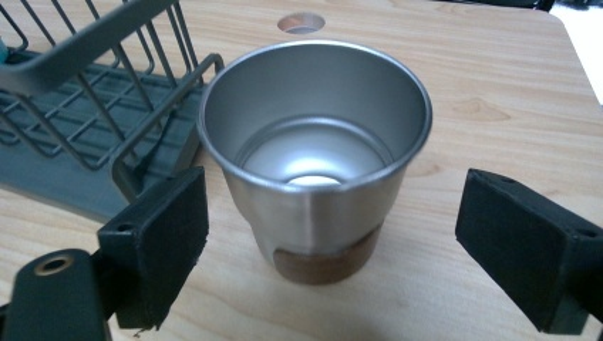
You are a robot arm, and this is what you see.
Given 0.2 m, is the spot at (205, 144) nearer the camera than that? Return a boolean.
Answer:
True
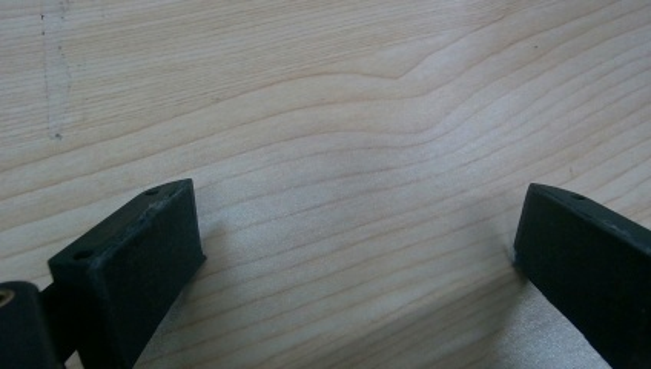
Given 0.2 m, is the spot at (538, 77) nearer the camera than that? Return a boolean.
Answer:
True
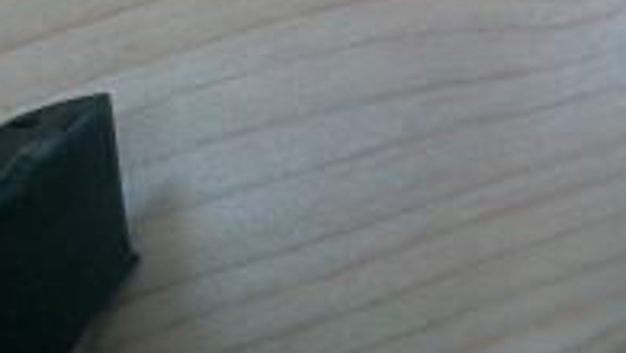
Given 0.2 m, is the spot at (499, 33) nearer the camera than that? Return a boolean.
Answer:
True
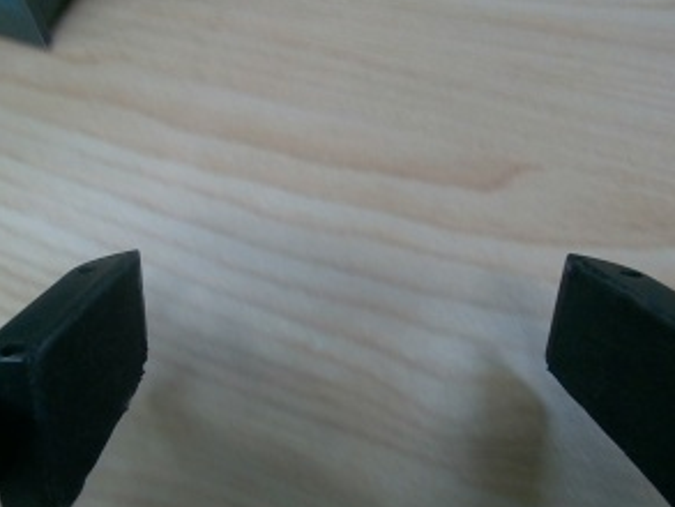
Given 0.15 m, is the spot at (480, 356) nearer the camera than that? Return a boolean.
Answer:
True
